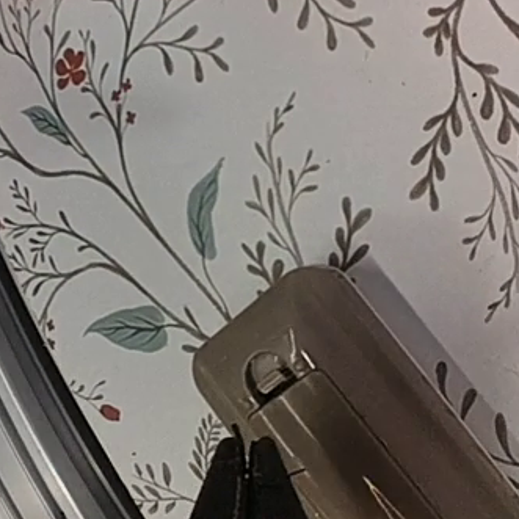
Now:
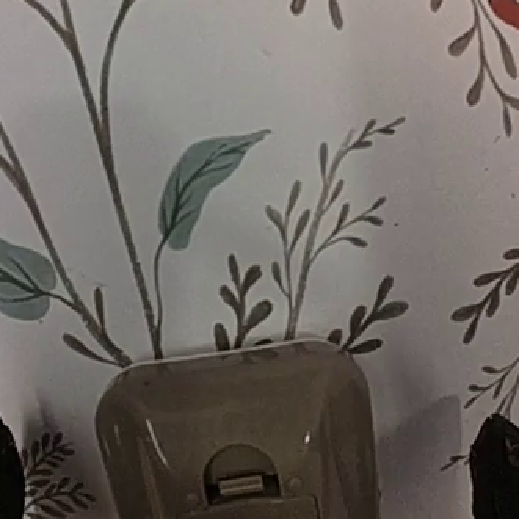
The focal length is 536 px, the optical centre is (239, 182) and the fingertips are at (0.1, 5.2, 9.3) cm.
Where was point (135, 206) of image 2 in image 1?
[179, 247]
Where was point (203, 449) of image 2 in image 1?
[238, 370]
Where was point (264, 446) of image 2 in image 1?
[268, 348]
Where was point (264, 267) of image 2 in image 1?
[264, 239]
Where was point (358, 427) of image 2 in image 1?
[337, 308]
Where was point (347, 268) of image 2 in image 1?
[314, 209]
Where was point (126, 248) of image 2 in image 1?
[187, 274]
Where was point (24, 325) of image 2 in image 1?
[160, 353]
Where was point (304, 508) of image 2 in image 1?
[317, 380]
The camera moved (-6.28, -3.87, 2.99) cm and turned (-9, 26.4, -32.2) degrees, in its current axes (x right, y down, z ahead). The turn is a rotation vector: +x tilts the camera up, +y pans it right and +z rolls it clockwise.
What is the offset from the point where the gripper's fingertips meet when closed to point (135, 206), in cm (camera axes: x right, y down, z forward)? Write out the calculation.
In image 1: (179, 247)
Lens distortion: small
With the camera's turn undone = (179, 247) rotated by (9, -26.4, 32.2) degrees = (-98, 42)
Disparity in x = -98 - 135 = -233 px
Pixels from centre = -98 - 239 = -337 px
Depth = (focal length * move right - pixels from centre * move ahead) / disparity = (536 * (-6.28) - (-337) * 2.99) / (-233) = (-3366.08 - (-1007.63)) / (-233) = -2358.45 / (-233) = 10.1 cm
Right of the camera = (x - centre x) * depth / focal length = (135 - 239) * 10.1 / 536 = -2.0 cm
Down from the camera = (y - centre y) * depth / focal length = (206 - 182) * 10.1 / 536 = 0.5 cm
Offset = (right, down, depth) - fingertips = (-2.0, 0.5, 10.1) - (0.1, 5.2, 9.3) = (-2.1, -4.7, 0.8) cm
Between the fingers? no
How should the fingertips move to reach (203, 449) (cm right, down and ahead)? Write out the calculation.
In image 1: (238, 370)
Lens distortion: large, but it mostly cancels out here
With the camera's turn undone = (238, 370) rotated by (9, -26.4, 32.2) degrees = (-103, 198)
Disparity in x = -103 - 203 = -306 px
Pixels from centre = -103 - 239 = -342 px
Depth = (focal length * move right - pixels from centre * move ahead) / disparity = (536 * (-6.28) - (-342) * 2.99) / (-306) = (-3366.08 - (-1022.58)) / (-306) = -2343.5 / (-306) = 7.7 cm
Right of the camera ~ -0.6 cm
Down from the camera ~ 4.2 cm
Offset = (right, down, depth) - fingertips = (-0.6, 4.2, 7.7) - (0.1, 5.2, 9.3) = (-0.7, -1.0, -1.6) cm
Between the fingers? maybe
